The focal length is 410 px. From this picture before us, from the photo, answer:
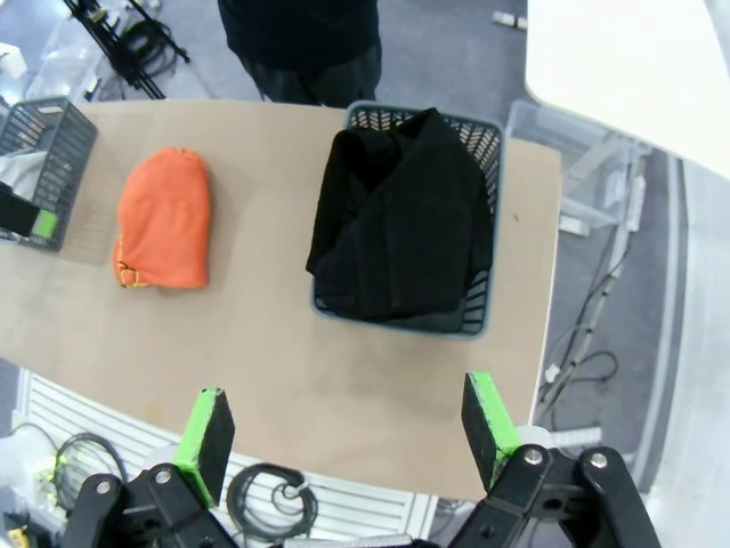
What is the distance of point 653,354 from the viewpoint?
4.656ft

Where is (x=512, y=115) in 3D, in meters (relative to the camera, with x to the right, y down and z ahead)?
(0.570, -0.649, 1.440)

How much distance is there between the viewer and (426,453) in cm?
59.1

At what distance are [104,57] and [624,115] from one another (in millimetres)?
2341

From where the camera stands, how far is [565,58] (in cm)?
68.3

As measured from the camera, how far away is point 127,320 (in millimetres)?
647

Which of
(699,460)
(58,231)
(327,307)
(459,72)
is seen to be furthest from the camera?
(459,72)

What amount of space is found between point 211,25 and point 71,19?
3.559ft

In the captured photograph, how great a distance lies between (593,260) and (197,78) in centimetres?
194.6

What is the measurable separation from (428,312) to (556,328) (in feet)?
4.050

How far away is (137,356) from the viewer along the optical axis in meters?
0.637

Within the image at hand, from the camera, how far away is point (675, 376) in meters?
1.342

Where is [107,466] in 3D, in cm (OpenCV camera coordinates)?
(-57.8, 40.9, 74.5)

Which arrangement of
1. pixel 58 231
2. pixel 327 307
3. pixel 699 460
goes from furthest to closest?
pixel 699 460, pixel 58 231, pixel 327 307

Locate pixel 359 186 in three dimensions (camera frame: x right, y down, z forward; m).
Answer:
(-0.006, -0.134, 0.561)

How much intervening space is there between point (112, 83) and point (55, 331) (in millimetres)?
1761

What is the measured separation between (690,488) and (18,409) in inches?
85.06

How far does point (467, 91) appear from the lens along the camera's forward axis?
64.15 inches

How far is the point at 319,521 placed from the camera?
2.346ft

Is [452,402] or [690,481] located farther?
[690,481]

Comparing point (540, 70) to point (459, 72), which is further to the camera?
point (459, 72)

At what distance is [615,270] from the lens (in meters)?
1.471

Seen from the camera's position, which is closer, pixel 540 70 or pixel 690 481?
pixel 540 70
